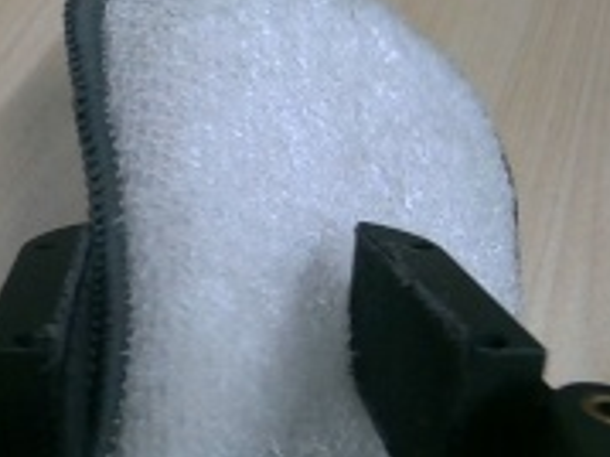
Of the spot at 437,318 and the spot at 563,144, which is a longer way from the camera?
a) the spot at 437,318
b) the spot at 563,144
b
Determine whether the spot at 550,428 or the spot at 577,107 is closer to the camera.
a) the spot at 550,428
b) the spot at 577,107
a
i need the depth for the spot at 516,114
a) 18.4 cm
b) 39.9 cm
c) 8.5 cm
a
Straight-line distance, the spot at 516,114 to the spot at 577,107, in centimetres?
1.6 cm.
i need the depth for the spot at 209,370
a) 19.6 cm
b) 4.1 cm
c) 9.0 cm
c
What is the depth value of the spot at 543,49?
a) 53.4 cm
b) 19.6 cm
c) 32.3 cm
b
